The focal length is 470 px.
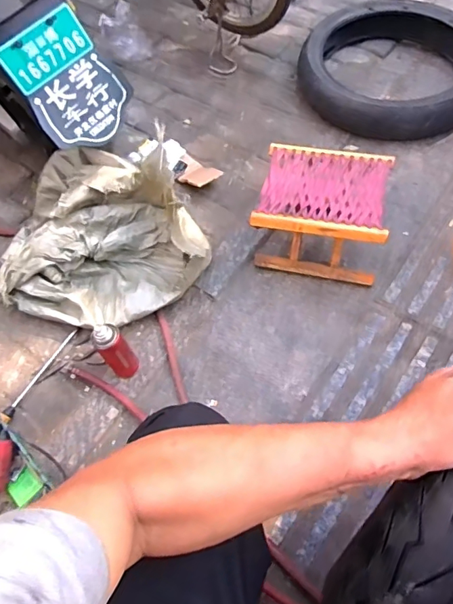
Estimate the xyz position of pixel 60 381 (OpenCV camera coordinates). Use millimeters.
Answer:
(-375, 180, 1077)

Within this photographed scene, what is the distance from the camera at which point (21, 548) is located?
0.279 metres

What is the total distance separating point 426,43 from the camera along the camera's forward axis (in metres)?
1.620

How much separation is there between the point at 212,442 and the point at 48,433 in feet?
2.479

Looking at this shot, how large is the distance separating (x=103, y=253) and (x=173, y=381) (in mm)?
355

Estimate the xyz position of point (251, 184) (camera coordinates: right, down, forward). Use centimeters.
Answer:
(7.1, -33.4, 134.0)

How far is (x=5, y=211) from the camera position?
135.9cm

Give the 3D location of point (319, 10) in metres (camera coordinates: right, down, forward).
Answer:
(0.350, -1.090, 1.769)

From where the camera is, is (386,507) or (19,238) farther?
(19,238)

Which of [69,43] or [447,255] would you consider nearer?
[69,43]

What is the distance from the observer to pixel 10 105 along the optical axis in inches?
49.39

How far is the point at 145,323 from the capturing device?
1130mm

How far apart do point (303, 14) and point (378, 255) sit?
1.137 metres

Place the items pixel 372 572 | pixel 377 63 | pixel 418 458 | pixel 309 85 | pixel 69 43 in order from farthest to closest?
pixel 377 63, pixel 309 85, pixel 69 43, pixel 372 572, pixel 418 458

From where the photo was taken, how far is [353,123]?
4.431 ft

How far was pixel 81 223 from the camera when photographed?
3.873ft

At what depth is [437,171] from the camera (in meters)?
1.314

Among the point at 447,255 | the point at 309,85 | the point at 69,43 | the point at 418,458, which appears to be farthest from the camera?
the point at 309,85

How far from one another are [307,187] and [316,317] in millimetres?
299

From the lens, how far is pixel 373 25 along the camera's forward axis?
1.584 meters

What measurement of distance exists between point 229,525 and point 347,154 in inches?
36.50

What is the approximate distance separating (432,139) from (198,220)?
723 millimetres

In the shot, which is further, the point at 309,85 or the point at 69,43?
the point at 309,85
